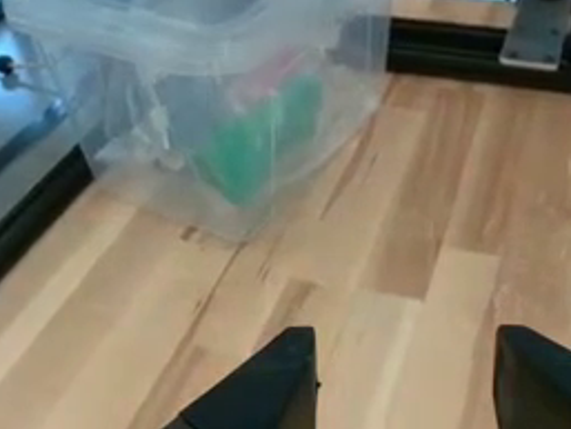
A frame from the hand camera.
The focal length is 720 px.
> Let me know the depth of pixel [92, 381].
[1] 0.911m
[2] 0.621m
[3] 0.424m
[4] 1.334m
3
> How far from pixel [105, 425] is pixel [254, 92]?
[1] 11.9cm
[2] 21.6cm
2
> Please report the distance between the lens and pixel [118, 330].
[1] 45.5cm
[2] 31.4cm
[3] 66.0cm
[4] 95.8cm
1
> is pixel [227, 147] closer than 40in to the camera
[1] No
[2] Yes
2
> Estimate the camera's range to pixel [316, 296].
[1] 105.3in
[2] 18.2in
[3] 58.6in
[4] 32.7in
2
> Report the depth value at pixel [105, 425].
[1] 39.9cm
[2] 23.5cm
1
